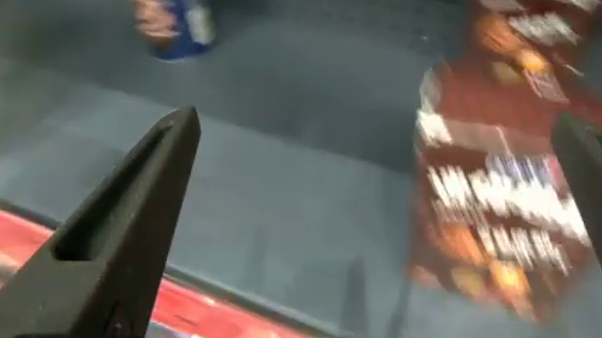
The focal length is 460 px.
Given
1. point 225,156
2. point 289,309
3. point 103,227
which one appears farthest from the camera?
point 225,156

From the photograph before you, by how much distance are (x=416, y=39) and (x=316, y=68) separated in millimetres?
97

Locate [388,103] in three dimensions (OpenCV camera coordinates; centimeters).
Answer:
(7.5, -5.6, 38.3)

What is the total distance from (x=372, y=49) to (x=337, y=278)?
0.216 m

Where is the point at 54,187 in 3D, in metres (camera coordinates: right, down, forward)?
(-0.187, 0.013, 0.370)

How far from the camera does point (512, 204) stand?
21.6cm

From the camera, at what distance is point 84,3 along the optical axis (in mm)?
501

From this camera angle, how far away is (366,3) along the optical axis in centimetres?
43.3

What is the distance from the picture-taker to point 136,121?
1.311ft

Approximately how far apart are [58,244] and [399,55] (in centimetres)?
37.0

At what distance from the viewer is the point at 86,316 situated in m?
0.073

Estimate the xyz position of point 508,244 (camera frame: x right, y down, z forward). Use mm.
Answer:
(112, 41, 240)

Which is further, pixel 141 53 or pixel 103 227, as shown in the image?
pixel 141 53

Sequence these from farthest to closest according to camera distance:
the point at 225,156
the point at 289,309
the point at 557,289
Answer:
the point at 225,156, the point at 289,309, the point at 557,289

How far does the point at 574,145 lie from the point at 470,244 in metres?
0.160

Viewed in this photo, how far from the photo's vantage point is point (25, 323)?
72mm

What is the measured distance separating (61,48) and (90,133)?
125mm

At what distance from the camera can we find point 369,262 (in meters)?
0.311

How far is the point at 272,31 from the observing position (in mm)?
445

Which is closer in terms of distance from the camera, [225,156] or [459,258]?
[459,258]

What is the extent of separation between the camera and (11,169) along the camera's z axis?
382 millimetres

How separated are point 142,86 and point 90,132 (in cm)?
6.0
